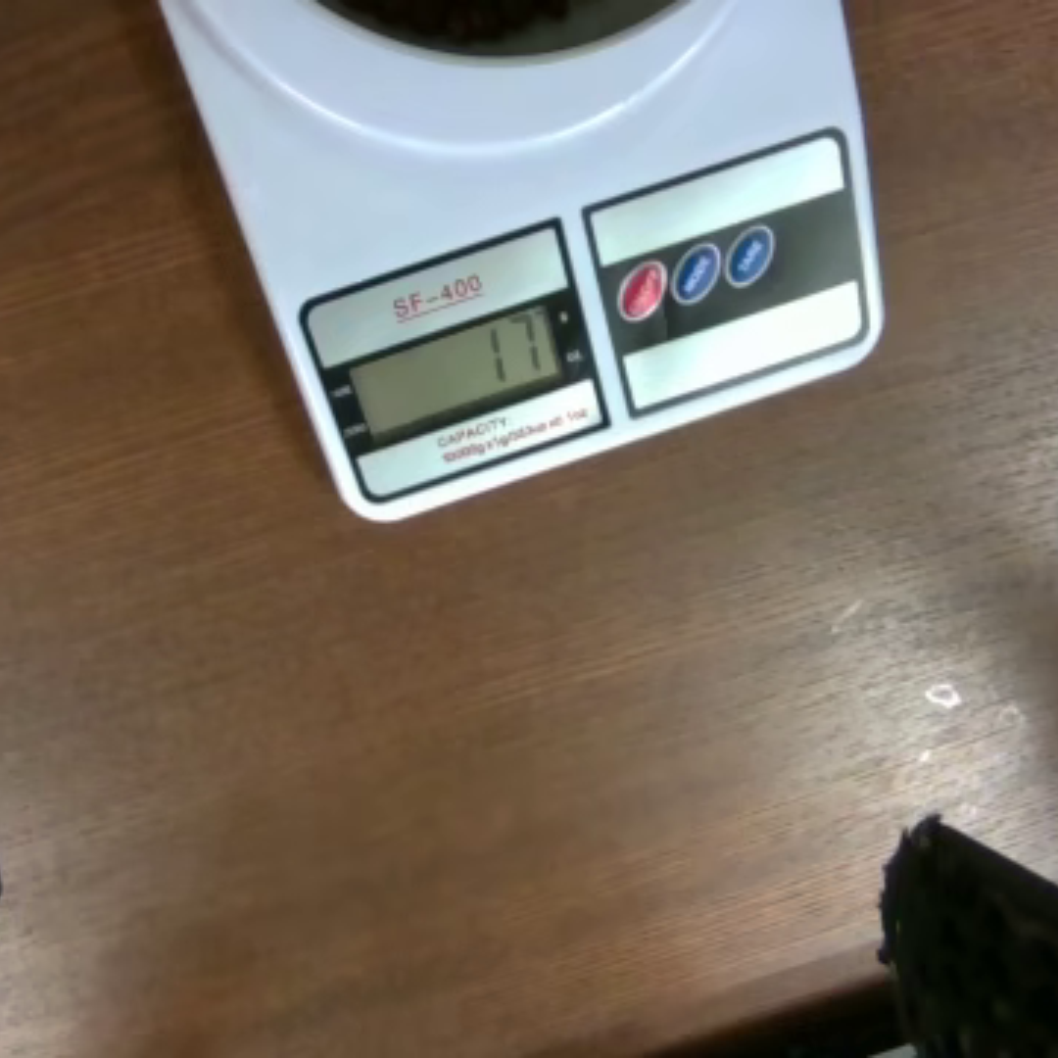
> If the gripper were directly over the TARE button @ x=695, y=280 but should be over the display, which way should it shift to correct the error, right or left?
left
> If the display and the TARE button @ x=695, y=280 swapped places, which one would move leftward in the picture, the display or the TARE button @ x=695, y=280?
the TARE button
